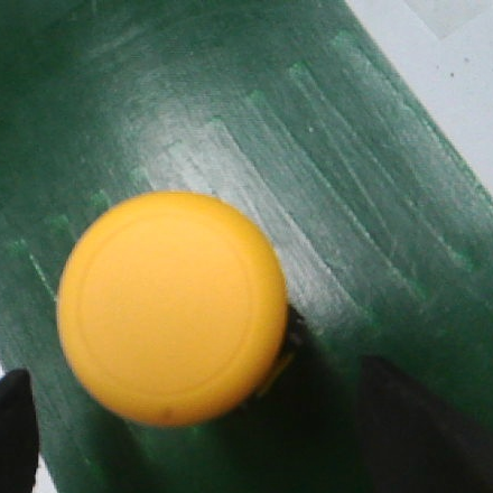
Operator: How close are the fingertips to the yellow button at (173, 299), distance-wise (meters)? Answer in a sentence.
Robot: The gap between the jaw tips and the yellow button at (173, 299) is about 0.031 meters.
